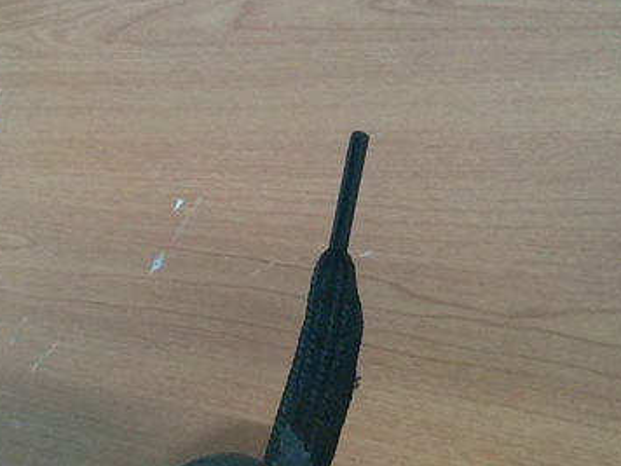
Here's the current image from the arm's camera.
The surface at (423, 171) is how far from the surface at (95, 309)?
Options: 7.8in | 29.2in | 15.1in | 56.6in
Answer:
7.8in
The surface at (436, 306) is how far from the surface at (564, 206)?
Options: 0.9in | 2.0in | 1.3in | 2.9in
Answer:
2.9in
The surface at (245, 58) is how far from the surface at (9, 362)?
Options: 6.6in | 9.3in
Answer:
9.3in
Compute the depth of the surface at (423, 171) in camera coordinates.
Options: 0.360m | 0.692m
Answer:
0.360m
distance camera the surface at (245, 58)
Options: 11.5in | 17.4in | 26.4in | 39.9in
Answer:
17.4in
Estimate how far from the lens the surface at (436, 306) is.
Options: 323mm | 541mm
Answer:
323mm
